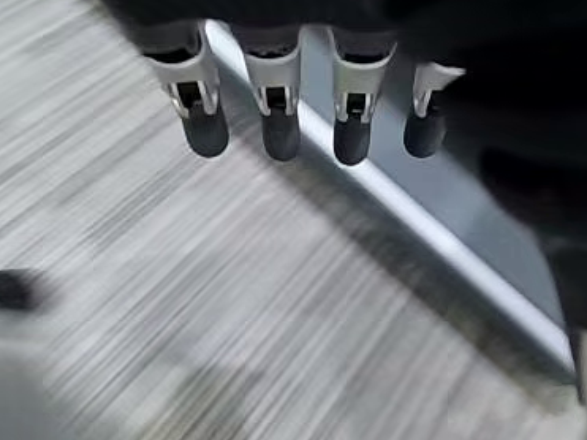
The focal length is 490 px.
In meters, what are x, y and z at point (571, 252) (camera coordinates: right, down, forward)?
(0.040, 0.005, 0.067)

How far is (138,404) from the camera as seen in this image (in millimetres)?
578

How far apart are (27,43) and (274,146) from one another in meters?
0.645

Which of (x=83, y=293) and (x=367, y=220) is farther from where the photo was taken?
(x=367, y=220)

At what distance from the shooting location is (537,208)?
67 millimetres

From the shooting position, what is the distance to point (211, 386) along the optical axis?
1.942ft

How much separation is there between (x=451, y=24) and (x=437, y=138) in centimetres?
10.5

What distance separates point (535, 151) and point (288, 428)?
582mm

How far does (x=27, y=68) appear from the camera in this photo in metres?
0.705

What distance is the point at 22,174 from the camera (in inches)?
25.66

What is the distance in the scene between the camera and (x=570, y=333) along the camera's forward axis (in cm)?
8.3

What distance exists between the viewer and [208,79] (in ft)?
0.497

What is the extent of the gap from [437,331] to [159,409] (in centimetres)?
35.4

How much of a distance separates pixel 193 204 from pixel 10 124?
0.245 meters

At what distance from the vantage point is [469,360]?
638mm

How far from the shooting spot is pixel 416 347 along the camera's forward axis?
63.5 centimetres

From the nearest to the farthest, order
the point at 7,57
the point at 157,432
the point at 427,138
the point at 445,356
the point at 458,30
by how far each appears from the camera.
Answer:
the point at 458,30
the point at 427,138
the point at 157,432
the point at 445,356
the point at 7,57

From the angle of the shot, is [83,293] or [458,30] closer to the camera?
[458,30]

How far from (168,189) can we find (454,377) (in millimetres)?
448

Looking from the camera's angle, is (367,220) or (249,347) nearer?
(249,347)

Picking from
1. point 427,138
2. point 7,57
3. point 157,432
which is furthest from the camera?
point 7,57

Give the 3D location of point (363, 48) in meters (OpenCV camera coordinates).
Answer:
(0.020, -0.049, 0.139)

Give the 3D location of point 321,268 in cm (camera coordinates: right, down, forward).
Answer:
(3.8, 6.4, 65.5)
